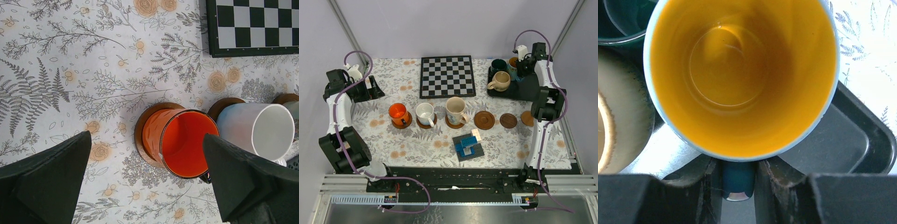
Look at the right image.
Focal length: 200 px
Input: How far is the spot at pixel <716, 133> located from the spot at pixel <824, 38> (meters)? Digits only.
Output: 0.071
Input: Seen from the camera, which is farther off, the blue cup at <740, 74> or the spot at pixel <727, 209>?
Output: spot at pixel <727, 209>
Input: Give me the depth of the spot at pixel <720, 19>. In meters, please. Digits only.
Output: 0.127
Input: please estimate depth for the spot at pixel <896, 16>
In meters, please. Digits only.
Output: 0.217
